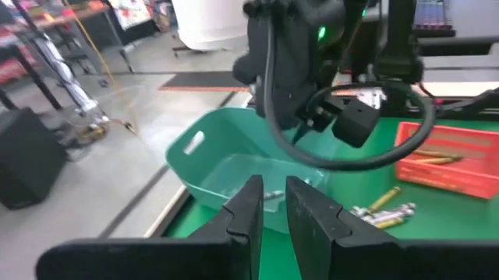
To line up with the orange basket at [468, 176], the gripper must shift right.
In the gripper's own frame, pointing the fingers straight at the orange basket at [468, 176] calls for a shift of 0.314 meters right and 0.120 meters down.
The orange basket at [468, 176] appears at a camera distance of 0.373 meters.
